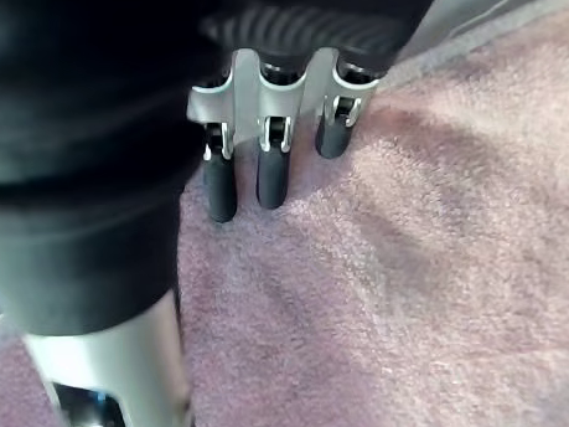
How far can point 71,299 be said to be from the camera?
0.204ft

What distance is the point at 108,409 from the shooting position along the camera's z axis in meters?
0.073

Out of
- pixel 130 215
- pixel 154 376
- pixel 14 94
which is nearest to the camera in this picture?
pixel 14 94

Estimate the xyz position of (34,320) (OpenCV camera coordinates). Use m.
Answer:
(-0.044, 0.019, 0.063)

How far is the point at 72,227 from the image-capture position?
5.6 centimetres

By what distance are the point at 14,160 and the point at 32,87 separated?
1.2 cm

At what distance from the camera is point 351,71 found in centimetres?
13.7

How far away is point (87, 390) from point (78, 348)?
0.034ft

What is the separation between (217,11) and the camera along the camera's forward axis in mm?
65

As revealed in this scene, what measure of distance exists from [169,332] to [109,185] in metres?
0.042

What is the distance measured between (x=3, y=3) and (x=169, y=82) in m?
0.025

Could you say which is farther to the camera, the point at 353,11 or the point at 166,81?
the point at 353,11

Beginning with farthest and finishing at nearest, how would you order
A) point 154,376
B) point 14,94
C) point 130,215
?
point 154,376 → point 130,215 → point 14,94

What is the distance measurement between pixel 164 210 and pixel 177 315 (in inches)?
1.26

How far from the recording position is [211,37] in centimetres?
6.6

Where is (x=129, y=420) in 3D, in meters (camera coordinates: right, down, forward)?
(-0.033, 0.043, 0.077)

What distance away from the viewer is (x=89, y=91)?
0.148 ft

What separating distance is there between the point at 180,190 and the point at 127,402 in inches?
1.79

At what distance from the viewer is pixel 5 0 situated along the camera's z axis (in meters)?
0.037

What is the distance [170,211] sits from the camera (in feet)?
0.231

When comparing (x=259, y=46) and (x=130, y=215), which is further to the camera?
(x=259, y=46)

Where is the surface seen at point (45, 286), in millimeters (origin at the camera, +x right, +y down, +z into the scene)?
(-40, 12, 59)
